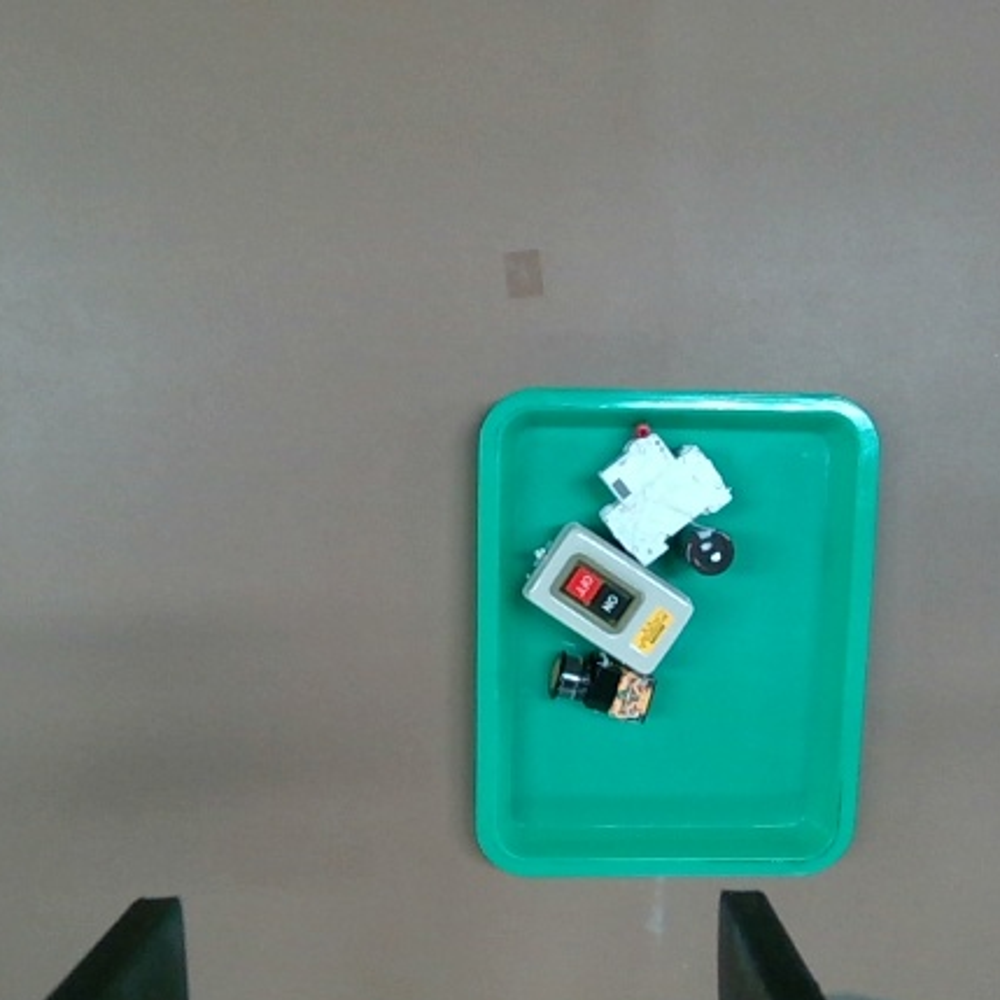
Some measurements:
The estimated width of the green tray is 0.26 metres.
